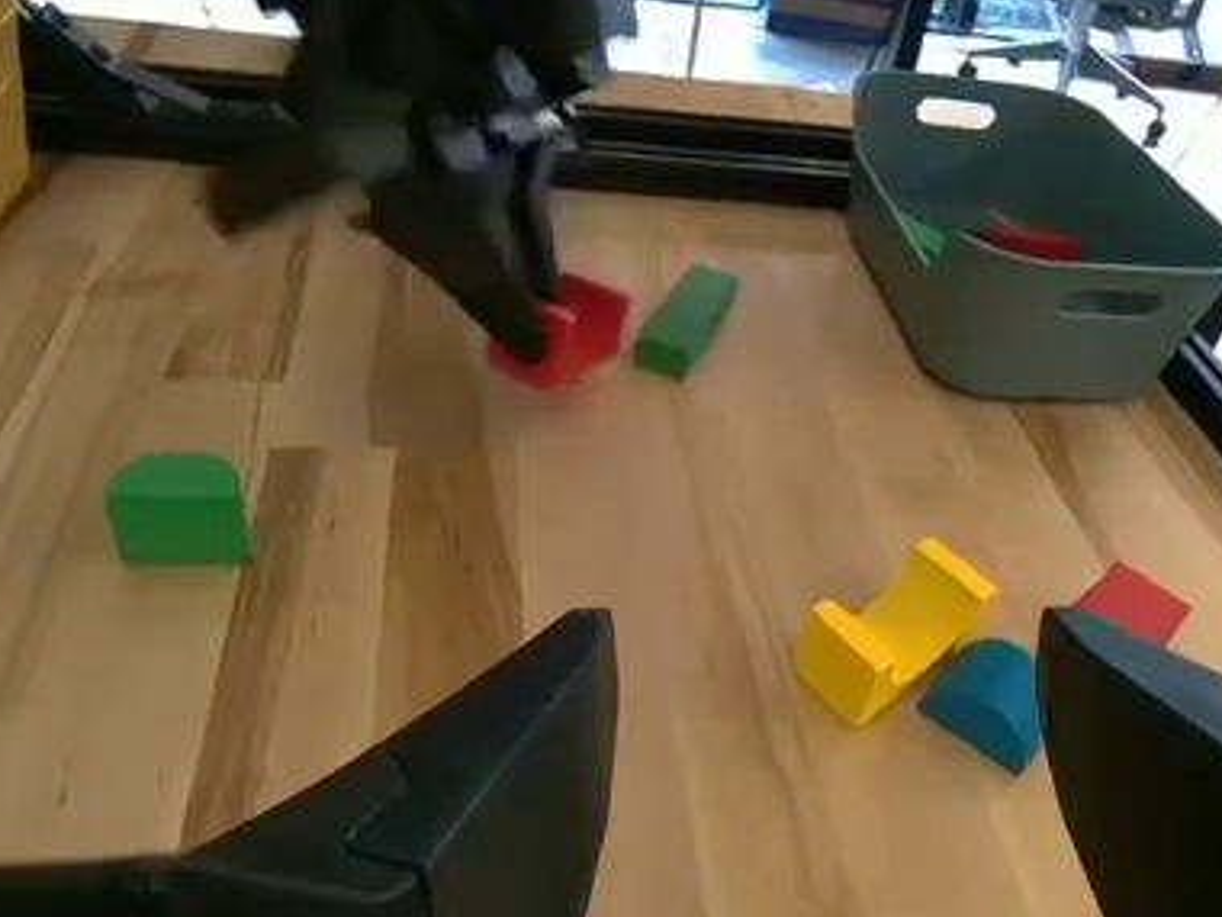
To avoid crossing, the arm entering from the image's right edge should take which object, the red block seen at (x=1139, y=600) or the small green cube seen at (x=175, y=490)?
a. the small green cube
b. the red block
b
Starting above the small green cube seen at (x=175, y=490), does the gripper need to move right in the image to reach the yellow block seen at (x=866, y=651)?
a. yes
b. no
a
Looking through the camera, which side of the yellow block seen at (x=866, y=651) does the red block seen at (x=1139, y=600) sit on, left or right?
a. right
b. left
a
